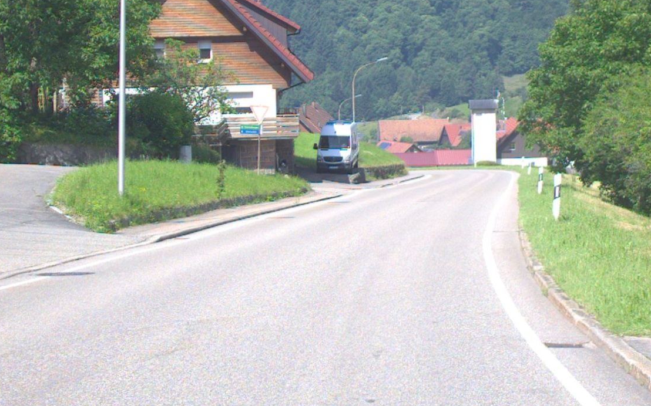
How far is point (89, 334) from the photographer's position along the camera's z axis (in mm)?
17690

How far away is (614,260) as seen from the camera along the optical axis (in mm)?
24832

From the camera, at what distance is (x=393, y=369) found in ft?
48.9

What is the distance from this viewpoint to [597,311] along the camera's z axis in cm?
1941

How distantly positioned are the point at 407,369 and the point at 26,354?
317cm

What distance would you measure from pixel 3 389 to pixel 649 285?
8946 millimetres

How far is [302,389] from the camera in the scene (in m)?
13.6

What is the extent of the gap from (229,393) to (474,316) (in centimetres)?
660

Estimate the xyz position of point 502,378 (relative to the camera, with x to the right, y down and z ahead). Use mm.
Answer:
(1265, 1246, 14394)

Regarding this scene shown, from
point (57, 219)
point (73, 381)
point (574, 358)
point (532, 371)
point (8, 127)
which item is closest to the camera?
point (73, 381)

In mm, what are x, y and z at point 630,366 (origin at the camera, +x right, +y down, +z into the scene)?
(2318, 1234, 15334)

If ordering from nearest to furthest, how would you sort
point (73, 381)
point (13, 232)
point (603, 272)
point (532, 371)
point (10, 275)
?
1. point (73, 381)
2. point (532, 371)
3. point (603, 272)
4. point (10, 275)
5. point (13, 232)

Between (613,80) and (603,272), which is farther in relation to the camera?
(613,80)

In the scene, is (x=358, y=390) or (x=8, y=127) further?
(x=8, y=127)

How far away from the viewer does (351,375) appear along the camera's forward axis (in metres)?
14.4

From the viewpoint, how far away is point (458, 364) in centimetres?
1529

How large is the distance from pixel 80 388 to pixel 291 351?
304cm

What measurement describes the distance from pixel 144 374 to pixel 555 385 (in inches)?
115

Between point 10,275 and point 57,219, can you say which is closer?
point 10,275

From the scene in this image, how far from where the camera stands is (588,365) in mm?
15419

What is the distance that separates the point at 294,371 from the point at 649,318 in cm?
407

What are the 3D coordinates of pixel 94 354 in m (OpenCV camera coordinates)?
(-1.83, 1.19, 15.94)

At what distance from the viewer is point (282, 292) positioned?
22997mm
